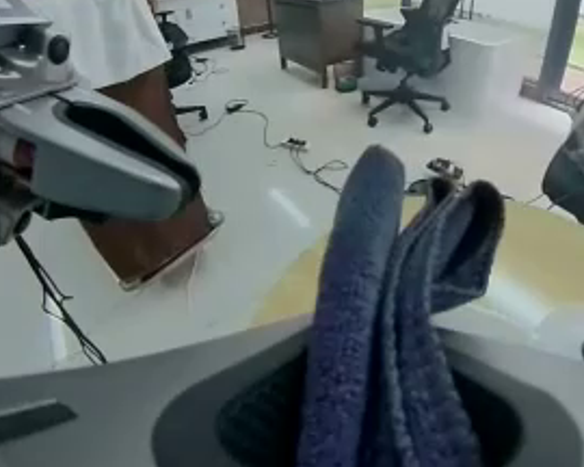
Operator: Is the spot at pixel x=284, y=238 less than 1 metre away from where the picture was taken?
A. Yes
B. No
Robot: B. No
Operator: If you measured straight from the spot at pixel x=284, y=238 to the spot at pixel x=388, y=329 with a ruler, what would you get?
A. 0.87 metres
B. 1.39 metres
C. 0.54 metres
Robot: B. 1.39 metres
Operator: what is distance of the spot at pixel x=559, y=312 to the camera
A. 0.49 metres
B. 0.32 metres
C. 0.75 metres
D. 0.21 metres
Robot: B. 0.32 metres
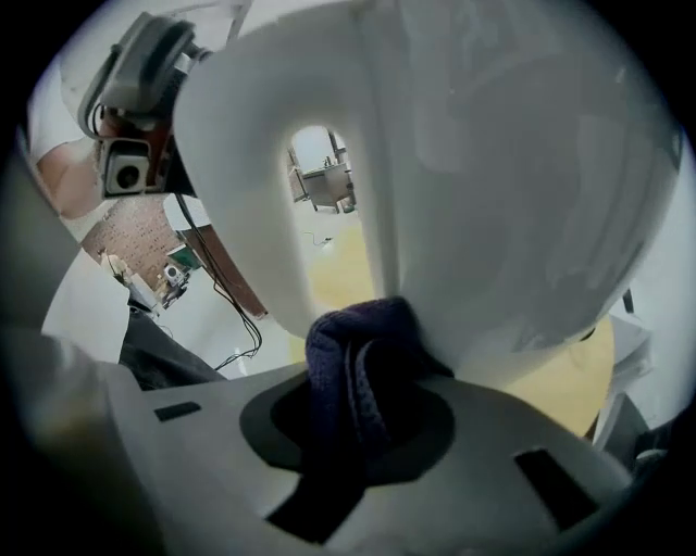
Operator: Is the spot at pixel x=337, y=381 less than 0.1 metres away from where the picture was taken?
A. No
B. Yes
Robot: B. Yes
Operator: If you measured straight from the spot at pixel x=320, y=143 to the cloth located at x=346, y=353 with a ruler, what would you get?
A. 4.24 metres
B. 7.00 metres
C. 11.57 metres
Robot: A. 4.24 metres
Operator: what is distance of the spot at pixel x=320, y=143 to the camera
A. 5.80 metres
B. 11.00 metres
C. 3.05 metres
Robot: C. 3.05 metres
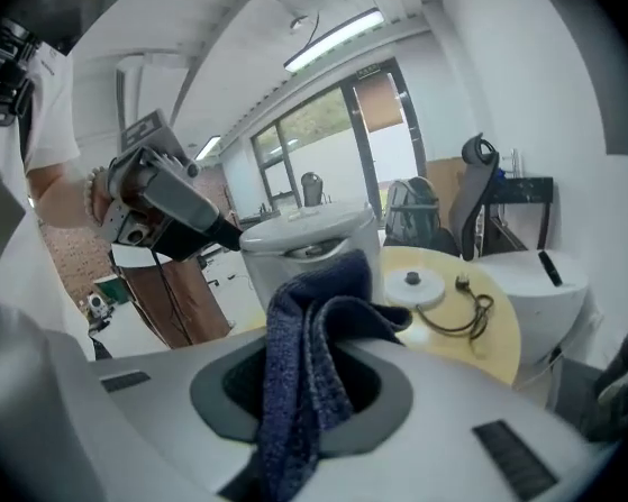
Operator: Is the spot at pixel x=445, y=149 less than 3 metres away from where the picture was taken?
A. No
B. Yes
Robot: B. Yes
Operator: If you measured straight from the spot at pixel x=305, y=354 to the spot at pixel x=299, y=130 with a ruler, what would you get?
A. 0.88 metres
B. 3.67 metres
C. 1.79 metres
D. 7.51 metres
Robot: B. 3.67 metres
Operator: what is distance of the spot at pixel x=203, y=280 to the camera
A. 0.66 metres
B. 0.97 metres
Robot: B. 0.97 metres
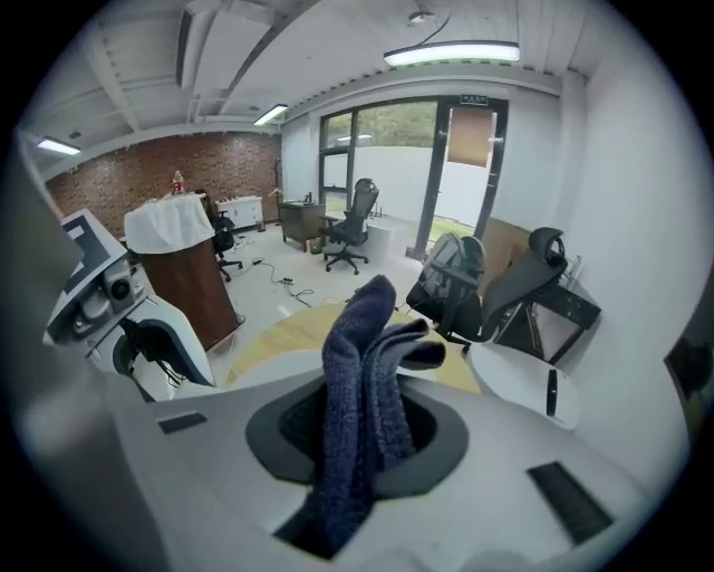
Operator: Is the spot at pixel x=205, y=303 less than 0.41 metres away from where the picture was taken?
A. Yes
B. No
Robot: B. No
Operator: If you measured straight from the spot at pixel x=453, y=246 to the dark blue cloth located at x=363, y=384 with a ruler, what would you get?
A. 2.05 metres
B. 0.92 metres
C. 3.05 metres
D. 1.37 metres
Robot: B. 0.92 metres
Operator: what is distance of the dark blue cloth located at x=363, y=384 to the camera
A. 0.15 metres
B. 0.07 metres
Robot: B. 0.07 metres
